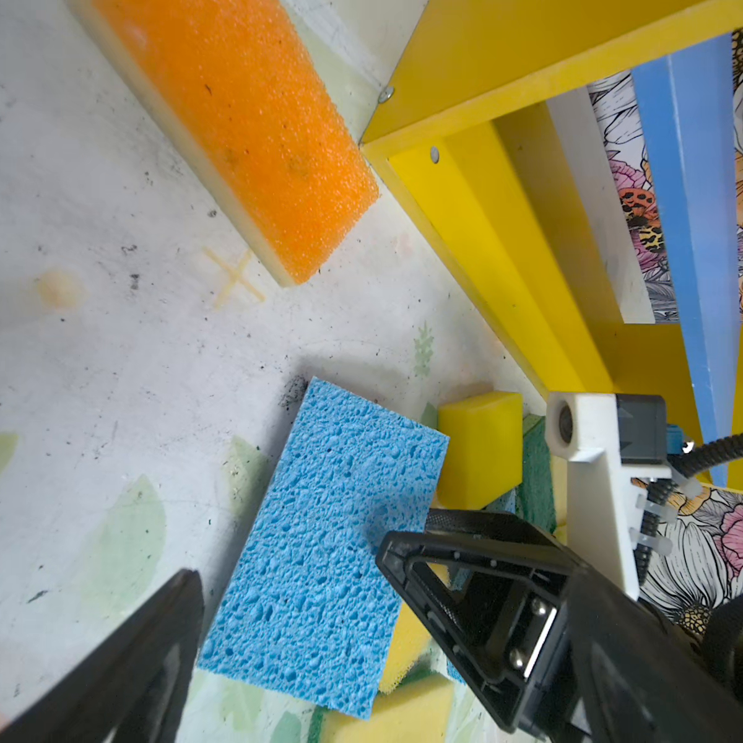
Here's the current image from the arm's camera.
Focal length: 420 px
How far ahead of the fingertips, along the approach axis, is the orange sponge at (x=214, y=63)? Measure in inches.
~4.9 inches
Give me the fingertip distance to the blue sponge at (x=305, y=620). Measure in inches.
~4.3 inches
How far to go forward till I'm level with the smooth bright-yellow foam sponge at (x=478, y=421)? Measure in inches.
~7.1 inches
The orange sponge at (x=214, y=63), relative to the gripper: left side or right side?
left
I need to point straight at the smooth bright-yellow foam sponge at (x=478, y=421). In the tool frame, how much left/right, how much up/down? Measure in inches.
right: 2.6 inches; down: 3.2 inches
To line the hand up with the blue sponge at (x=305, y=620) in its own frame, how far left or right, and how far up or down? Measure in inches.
left: 1.3 inches; down: 3.5 inches
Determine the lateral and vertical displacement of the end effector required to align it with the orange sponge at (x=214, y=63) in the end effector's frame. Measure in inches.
left: 2.4 inches; up: 4.3 inches
